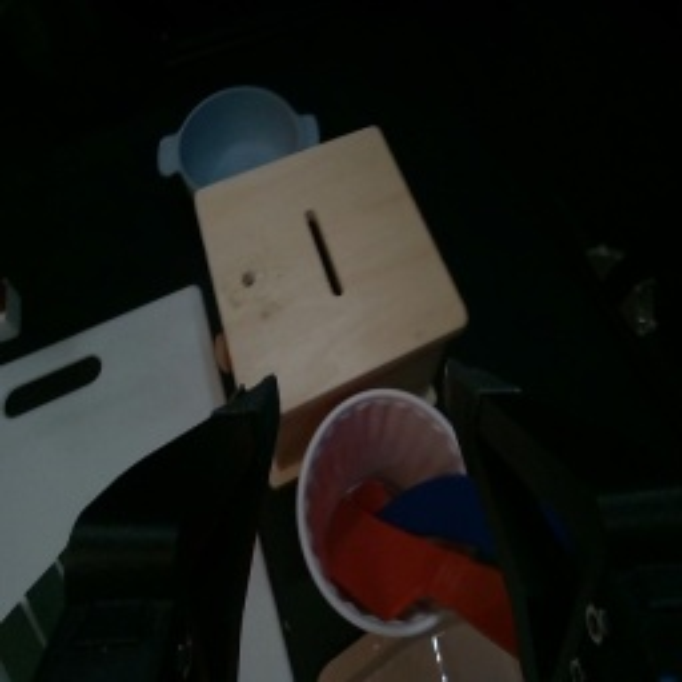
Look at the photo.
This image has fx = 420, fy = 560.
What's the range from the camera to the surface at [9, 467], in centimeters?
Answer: ~32.1 cm
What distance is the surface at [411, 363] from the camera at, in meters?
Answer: ~0.277 m
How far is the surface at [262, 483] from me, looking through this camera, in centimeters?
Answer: ~12.4 cm
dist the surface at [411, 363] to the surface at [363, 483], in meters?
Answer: ~0.081 m
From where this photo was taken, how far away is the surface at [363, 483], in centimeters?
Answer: ~30.9 cm
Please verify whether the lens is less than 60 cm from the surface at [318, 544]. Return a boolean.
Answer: true
